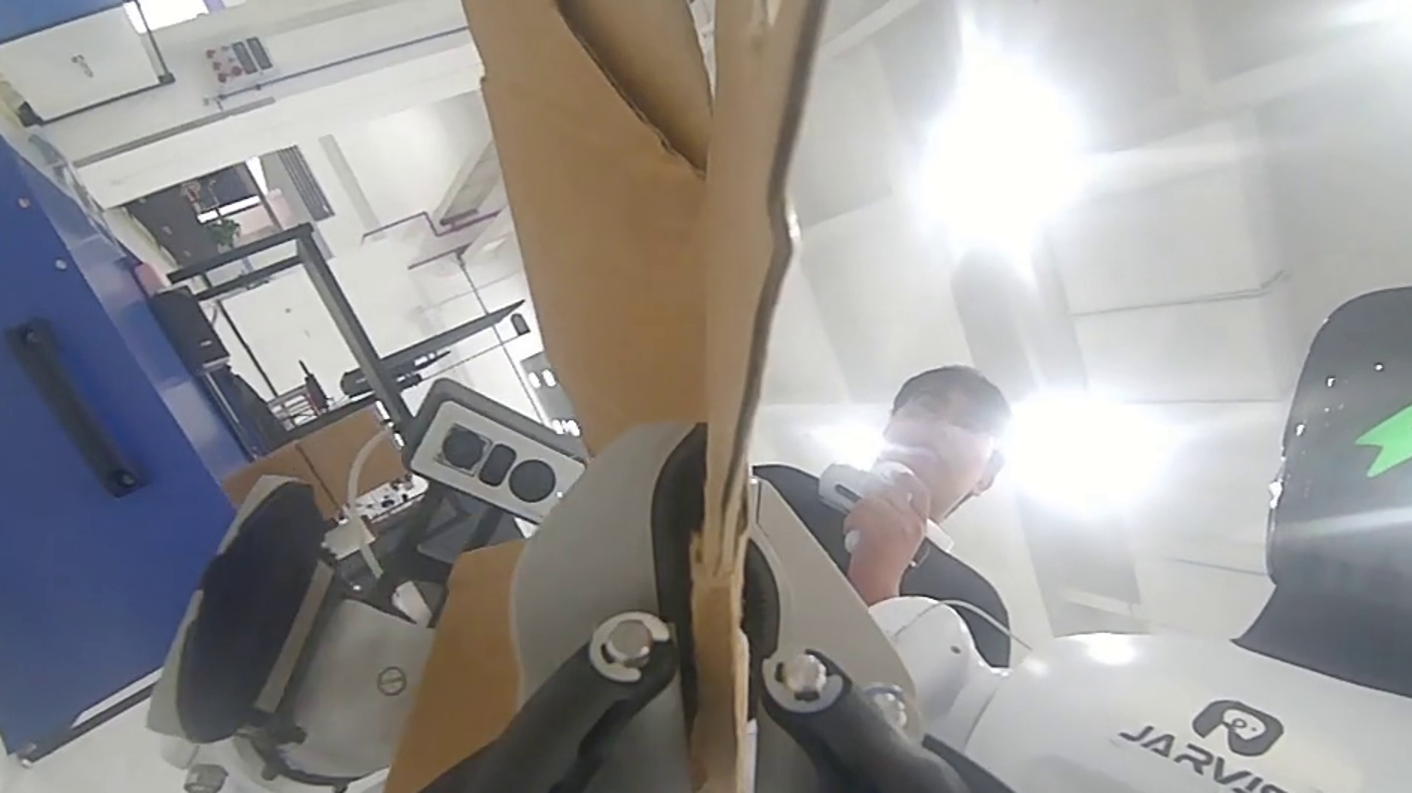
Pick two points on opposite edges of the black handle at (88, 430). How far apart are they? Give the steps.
Real span ≈ 13.9 cm
Endpoints: (21, 323), (128, 493)
Span in the image = √((128 - 21)² + (493 - 323)²) = 201 px
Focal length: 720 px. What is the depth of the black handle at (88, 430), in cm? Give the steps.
Distance = focal length × real span / span in the image = 720 × 13.9 / 201 = 49.8 cm
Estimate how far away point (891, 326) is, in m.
5.961
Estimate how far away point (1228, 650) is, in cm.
38.7
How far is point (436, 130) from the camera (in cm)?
671.4
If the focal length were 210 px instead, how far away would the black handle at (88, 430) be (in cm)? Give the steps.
Distance = focal length × real span / span in the image = 210 × 13.9 / 201 = 14.5 cm
